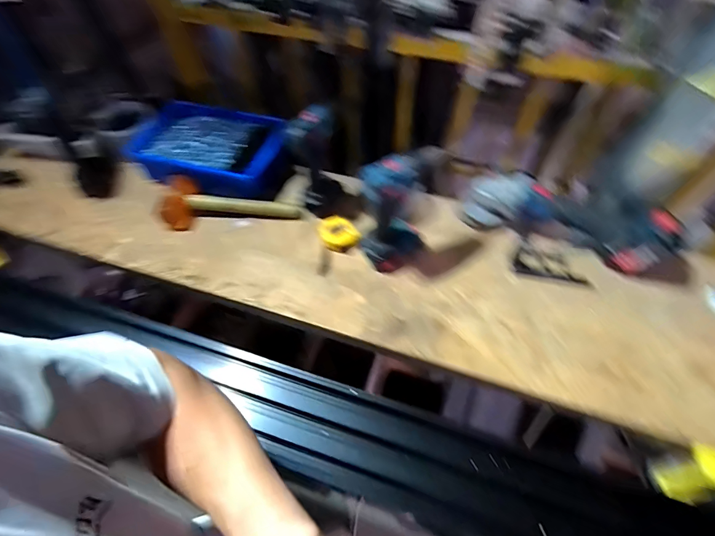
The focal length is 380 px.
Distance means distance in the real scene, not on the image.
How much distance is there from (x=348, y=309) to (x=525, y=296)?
324 mm

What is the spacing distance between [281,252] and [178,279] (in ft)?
0.672

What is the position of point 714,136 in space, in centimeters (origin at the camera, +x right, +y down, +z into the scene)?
(53.9, -19.8, 57.7)

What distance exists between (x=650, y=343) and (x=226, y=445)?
2.232ft

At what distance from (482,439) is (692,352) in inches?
15.74

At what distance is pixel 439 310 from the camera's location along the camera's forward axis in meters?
0.702

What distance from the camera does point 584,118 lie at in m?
1.447

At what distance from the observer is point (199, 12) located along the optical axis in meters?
0.892

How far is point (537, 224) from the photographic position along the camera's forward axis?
751 mm

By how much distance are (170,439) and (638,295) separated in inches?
30.26

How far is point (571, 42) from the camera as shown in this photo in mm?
722

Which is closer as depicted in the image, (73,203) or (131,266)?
(131,266)

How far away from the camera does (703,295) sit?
68.6cm

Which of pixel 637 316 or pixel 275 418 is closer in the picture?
pixel 275 418

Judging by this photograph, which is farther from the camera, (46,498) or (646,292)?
(646,292)

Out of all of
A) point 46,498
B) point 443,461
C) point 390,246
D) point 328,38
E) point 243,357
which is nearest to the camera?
point 46,498

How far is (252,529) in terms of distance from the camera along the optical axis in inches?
12.21

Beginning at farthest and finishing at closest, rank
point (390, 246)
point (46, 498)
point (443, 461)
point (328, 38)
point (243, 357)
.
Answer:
point (328, 38) > point (390, 246) > point (243, 357) > point (443, 461) > point (46, 498)

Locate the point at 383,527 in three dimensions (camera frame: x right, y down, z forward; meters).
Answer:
(0.084, 0.857, 1.262)

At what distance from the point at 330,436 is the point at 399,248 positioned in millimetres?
351

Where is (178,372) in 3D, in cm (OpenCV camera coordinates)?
(-17.9, 10.5, 38.1)

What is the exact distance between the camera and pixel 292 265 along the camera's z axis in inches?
29.67

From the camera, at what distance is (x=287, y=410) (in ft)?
1.956
